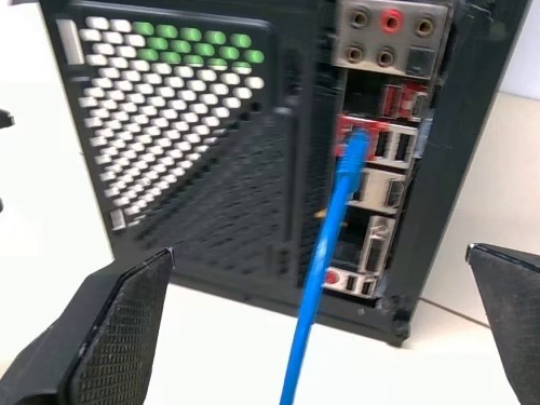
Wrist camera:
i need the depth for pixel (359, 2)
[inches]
5.9 inches
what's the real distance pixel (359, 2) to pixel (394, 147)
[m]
0.058 meters
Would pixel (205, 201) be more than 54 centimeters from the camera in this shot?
No
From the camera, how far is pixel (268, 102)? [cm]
18.0 centimeters
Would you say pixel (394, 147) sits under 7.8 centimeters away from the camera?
No
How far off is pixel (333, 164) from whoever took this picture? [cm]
19.0 centimeters
